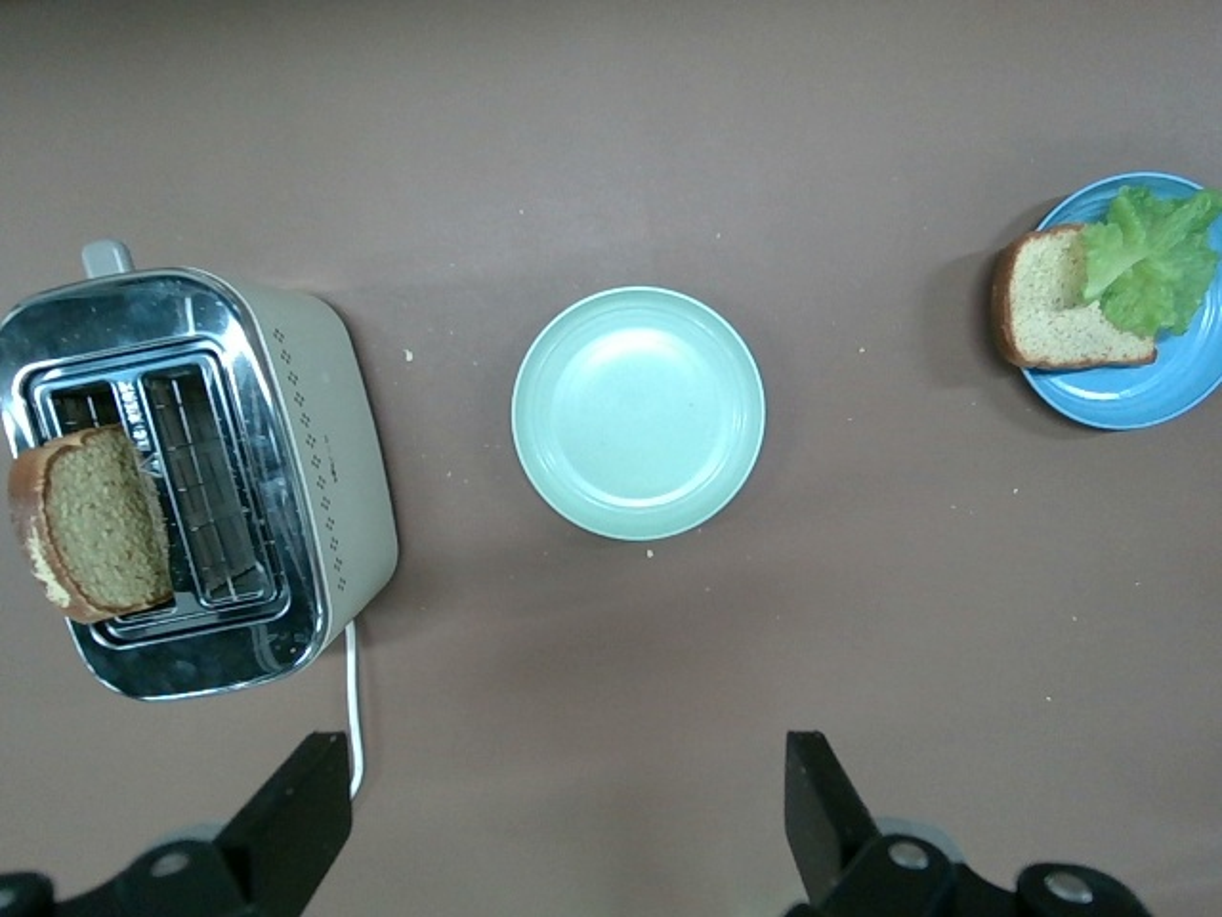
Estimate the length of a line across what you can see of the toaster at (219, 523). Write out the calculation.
Physical size: about 24.4 cm
Opposite edges: (142, 272), (268, 681)
Size in the image = sqrt((268 - 142)^2 + (681 - 272)^2) = 428 px
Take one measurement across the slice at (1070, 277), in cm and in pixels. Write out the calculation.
Physical size: about 10.7 cm
Opposite edges: (1067, 226), (1076, 367)
Size in the image = sqrt((1076 - 1067)^2 + (367 - 226)^2) = 141 px
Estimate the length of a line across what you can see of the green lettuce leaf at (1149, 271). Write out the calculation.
Physical size: about 10.8 cm
Opposite edges: (1148, 335), (1152, 194)
Size in the image = sqrt((1152 - 1148)^2 + (335 - 194)^2) = 141 px
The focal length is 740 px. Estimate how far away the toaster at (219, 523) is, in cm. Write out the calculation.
Distance = focal length * physical size / size in the image = 740 * 24.4 / 428 = 42.2 cm
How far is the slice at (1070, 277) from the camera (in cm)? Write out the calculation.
Distance = focal length * physical size / size in the image = 740 * 10.7 / 141 = 56.2 cm
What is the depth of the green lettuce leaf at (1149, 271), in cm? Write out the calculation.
Distance = focal length * physical size / size in the image = 740 * 10.8 / 141 = 56.7 cm
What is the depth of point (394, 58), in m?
0.56
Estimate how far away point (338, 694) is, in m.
0.63
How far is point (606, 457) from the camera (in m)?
0.60
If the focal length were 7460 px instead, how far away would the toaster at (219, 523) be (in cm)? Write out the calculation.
Distance = focal length * physical size / size in the image = 7460 * 24.4 / 428 = 425.3 cm
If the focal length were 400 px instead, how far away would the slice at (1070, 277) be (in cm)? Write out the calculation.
Distance = focal length * physical size / size in the image = 400 * 10.7 / 141 = 30.4 cm
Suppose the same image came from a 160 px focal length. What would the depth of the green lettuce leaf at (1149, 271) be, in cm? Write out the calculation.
Distance = focal length * physical size / size in the image = 160 * 10.8 / 141 = 12.3 cm
